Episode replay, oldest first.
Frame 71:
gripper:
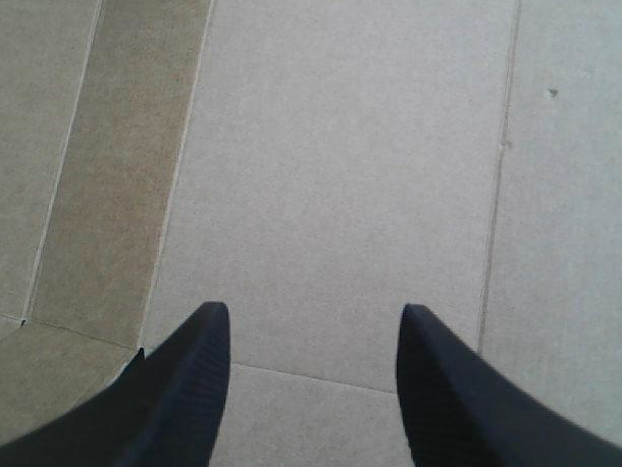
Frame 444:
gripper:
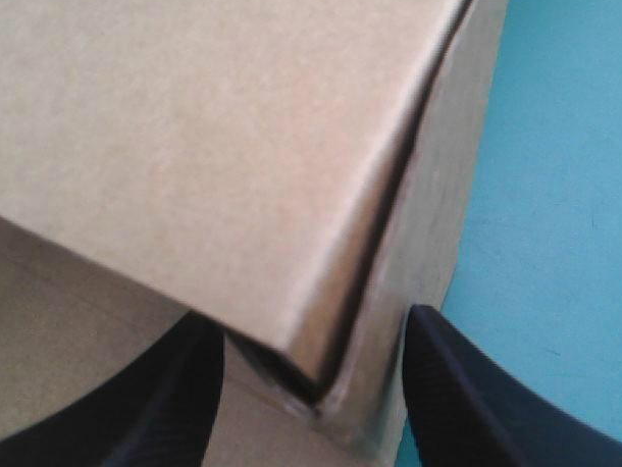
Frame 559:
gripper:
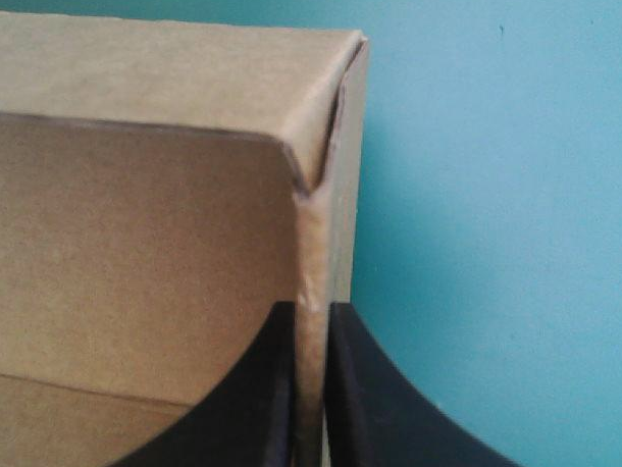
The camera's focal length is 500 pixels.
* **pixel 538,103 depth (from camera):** 21.7 cm.
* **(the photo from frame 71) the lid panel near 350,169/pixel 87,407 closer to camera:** Pixel 87,407.
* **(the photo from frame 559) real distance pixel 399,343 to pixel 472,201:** 7.2 cm.
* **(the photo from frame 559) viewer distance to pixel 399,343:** 23.3 cm.
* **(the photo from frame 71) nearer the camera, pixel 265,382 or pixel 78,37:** Pixel 265,382.
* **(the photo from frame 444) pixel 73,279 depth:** 29.7 cm.
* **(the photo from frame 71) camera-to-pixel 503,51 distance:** 29.7 cm.
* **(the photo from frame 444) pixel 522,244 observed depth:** 24.8 cm.
